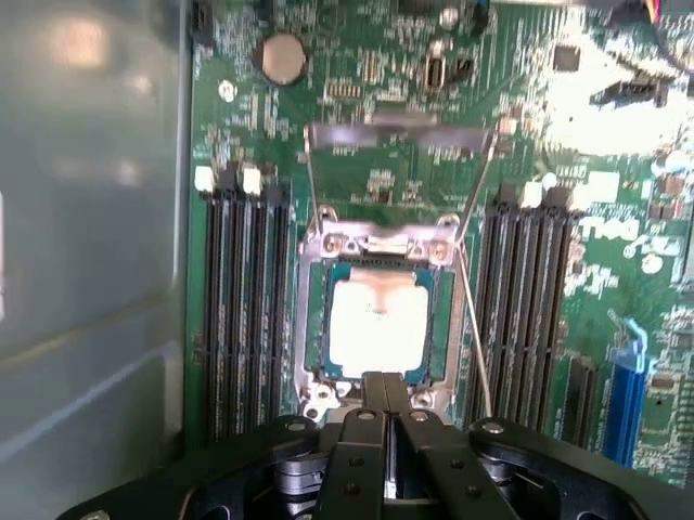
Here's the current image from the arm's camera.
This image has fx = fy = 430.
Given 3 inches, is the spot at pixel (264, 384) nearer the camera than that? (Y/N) N
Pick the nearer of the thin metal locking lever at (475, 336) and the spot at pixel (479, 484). the spot at pixel (479, 484)
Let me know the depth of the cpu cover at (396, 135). about 7.4 inches
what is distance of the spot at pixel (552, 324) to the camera about 7.6 inches
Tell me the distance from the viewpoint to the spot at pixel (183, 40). about 7.1 inches
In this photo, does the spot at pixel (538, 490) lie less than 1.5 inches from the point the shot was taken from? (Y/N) N
